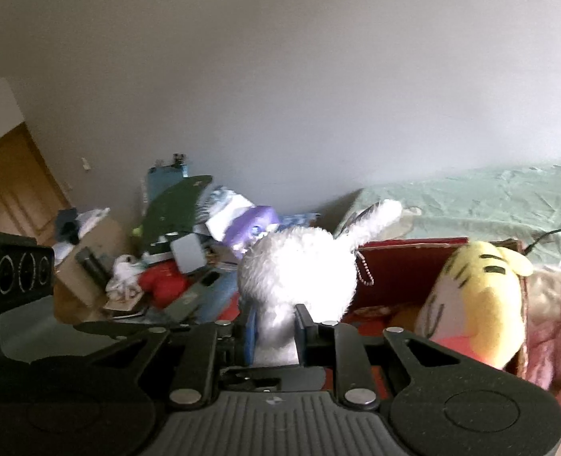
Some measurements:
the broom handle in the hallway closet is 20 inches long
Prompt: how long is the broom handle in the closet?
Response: 20 inches

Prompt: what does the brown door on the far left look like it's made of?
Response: wood

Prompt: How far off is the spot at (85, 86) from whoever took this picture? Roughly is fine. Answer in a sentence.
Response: Along the camera's viewing axis, the spot at (85, 86) is 1005 millimeters out.

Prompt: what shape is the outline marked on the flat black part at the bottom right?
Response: oval

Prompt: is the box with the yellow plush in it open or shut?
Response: open

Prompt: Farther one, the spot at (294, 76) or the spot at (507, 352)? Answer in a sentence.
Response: Of the spot at (294, 76) and the spot at (507, 352), the one farther from the camera is the spot at (294, 76).

